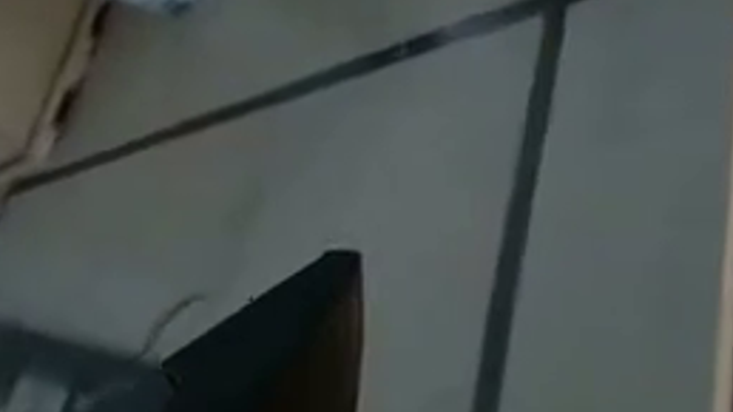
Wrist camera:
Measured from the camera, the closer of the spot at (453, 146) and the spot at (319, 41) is the spot at (453, 146).
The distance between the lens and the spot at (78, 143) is 4.46 meters.
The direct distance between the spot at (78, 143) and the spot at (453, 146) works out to 2.69 meters.
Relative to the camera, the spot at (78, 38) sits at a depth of 4.75 meters.
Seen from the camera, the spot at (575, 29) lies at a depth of 2.07 meters.
